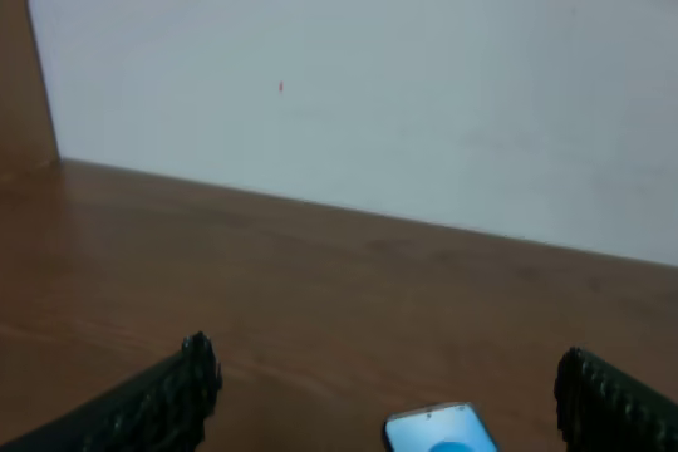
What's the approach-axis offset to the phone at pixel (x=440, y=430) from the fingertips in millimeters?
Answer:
128 millimetres from the fingertips.
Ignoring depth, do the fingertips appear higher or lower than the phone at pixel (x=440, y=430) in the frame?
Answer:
In the frame, the fingertips appear higher than the phone at pixel (x=440, y=430).
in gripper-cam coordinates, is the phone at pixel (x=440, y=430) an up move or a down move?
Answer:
Needs to go down.
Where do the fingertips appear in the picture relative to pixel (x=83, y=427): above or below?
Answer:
The fingertips appear above pixel (x=83, y=427) in the picture.
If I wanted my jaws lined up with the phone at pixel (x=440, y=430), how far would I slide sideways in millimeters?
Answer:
Probably 39 millimetres to the right.
